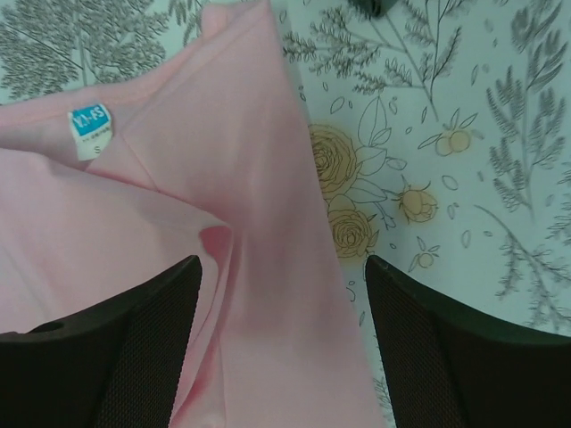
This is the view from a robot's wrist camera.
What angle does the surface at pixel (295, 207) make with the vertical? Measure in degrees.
87 deg.
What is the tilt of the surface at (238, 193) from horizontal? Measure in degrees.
23 deg.
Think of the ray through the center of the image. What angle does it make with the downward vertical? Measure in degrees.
8 deg.
